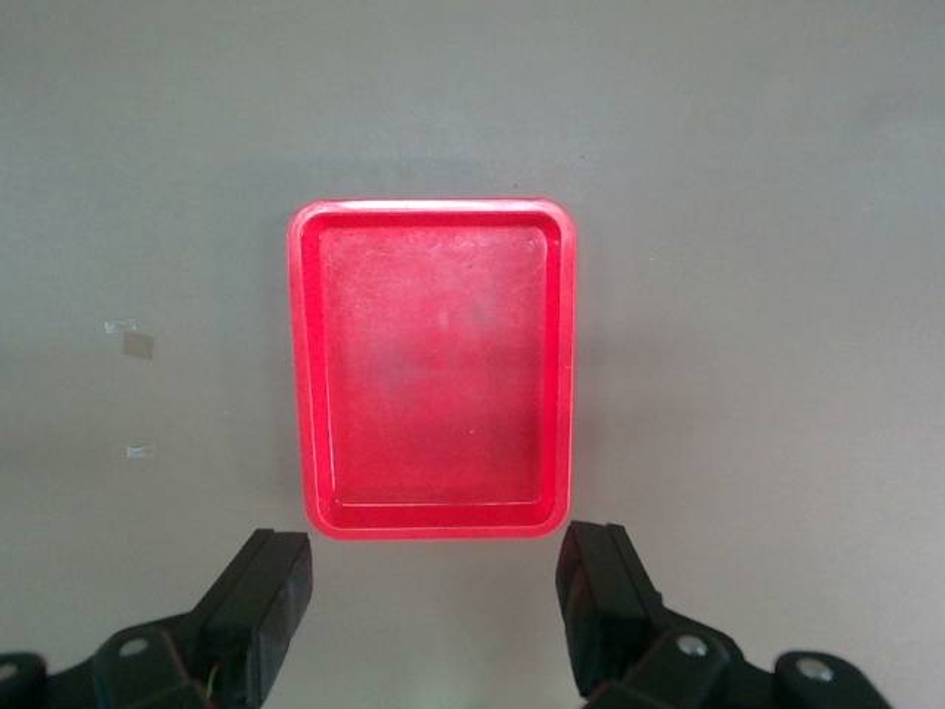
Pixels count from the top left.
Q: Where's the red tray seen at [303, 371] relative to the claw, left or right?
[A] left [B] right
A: [A]
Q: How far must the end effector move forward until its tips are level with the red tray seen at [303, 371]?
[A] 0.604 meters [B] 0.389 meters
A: [B]
